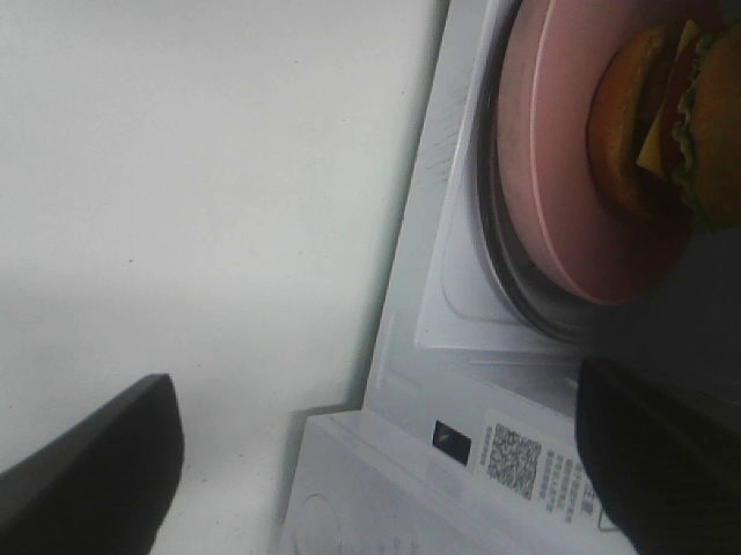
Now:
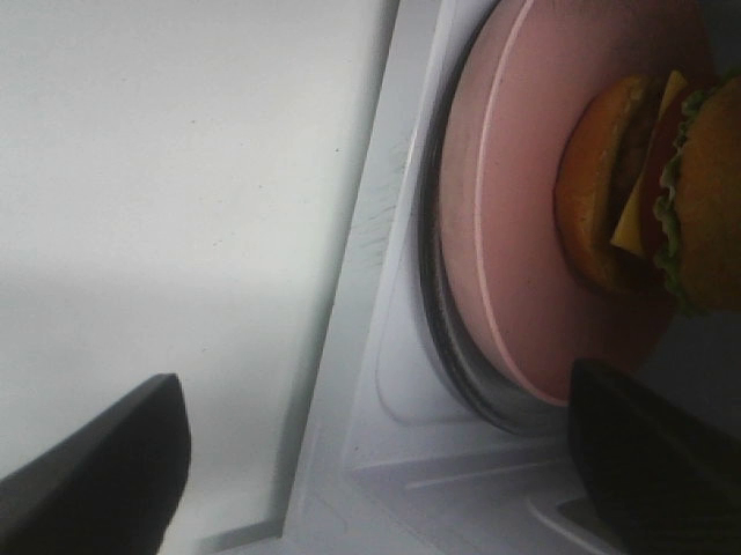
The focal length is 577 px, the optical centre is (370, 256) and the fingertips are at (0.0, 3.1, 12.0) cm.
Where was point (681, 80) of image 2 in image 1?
[694, 27]
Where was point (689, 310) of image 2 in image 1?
[702, 224]
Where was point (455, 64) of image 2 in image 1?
[508, 11]
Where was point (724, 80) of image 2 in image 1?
[729, 25]
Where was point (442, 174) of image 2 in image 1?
[500, 100]
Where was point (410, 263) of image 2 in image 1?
[469, 181]
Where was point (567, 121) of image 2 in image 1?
[598, 67]
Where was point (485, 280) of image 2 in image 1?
[537, 184]
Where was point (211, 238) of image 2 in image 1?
[307, 159]
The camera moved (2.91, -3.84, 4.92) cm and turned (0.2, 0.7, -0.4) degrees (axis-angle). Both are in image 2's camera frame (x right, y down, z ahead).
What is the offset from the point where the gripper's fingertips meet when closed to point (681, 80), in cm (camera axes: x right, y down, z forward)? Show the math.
Match in image 1: (694, 27)
Lens distortion: small
Without the rotation = (694, 27) rotated by (-0.2, -0.7, 0.4) degrees = (686, 33)
Parallax in y = 33 - 80 = -47 px
Pixels from centre = 33 - 256 = -223 px
Depth = (focal length * move down - pixels from centre * move ahead) / parallax = (577 * (-3.84) - (-223) * 4.92) / (-47) = (-2215.68 - (-1097.16)) / (-47) = -1118.52 / (-47) = 23.8 cm
Right of the camera ≈ 12.6 cm
Down from the camera ≈ -7.2 cm
Offset = (right, down, depth) - fingertips = (12.6, -7.2, 23.8) - (0.0, 3.1, 12.0) = (12.6, -10.3, 11.8) cm
Between the fingers? no
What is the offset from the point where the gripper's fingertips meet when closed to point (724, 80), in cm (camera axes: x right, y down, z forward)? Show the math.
Match in image 1: (729, 25)
Lens distortion: small
Without the rotation = (729, 25) rotated by (-0.2, -0.7, 0.4) degrees = (720, 32)
Parallax in y = 32 - 80 = -48 px
Pixels from centre = 32 - 256 = -224 px
Depth = (focal length * move down - pixels from centre * move ahead) / parallax = (577 * (-3.84) - (-224) * 4.92) / (-48) = (-2215.68 - (-1102.08)) / (-48) = -1113.6 / (-48) = 23.2 cm
Right of the camera ≈ 14.0 cm
Down from the camera ≈ -7.0 cm
Offset = (right, down, depth) - fingertips = (14.0, -7.0, 23.2) - (0.0, 3.1, 12.0) = (14.0, -10.1, 11.2) cm
Between the fingers? no
